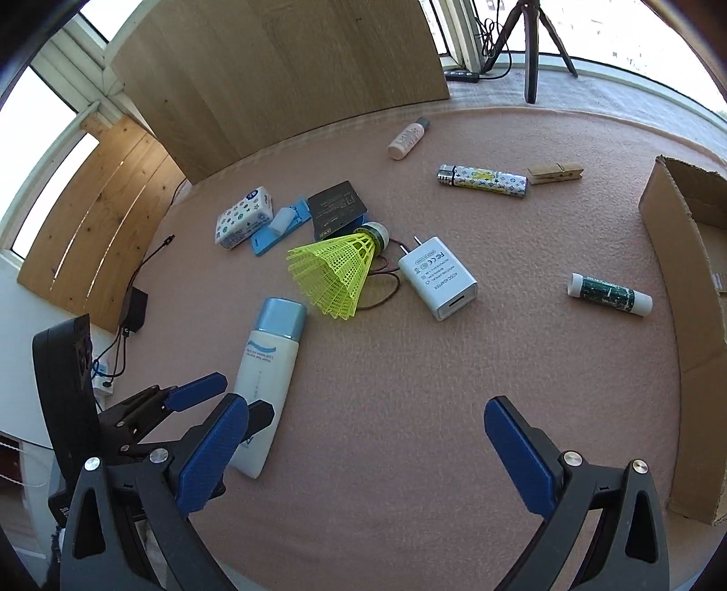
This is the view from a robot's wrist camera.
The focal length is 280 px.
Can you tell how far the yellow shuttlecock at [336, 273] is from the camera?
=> 17.7 centimetres
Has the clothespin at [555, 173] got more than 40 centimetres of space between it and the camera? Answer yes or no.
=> no
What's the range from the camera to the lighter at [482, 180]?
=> 20.0 centimetres
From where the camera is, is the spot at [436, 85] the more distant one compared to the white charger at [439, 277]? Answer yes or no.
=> yes
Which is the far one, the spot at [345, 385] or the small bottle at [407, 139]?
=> the small bottle at [407, 139]
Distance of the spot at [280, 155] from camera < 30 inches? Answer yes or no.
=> yes
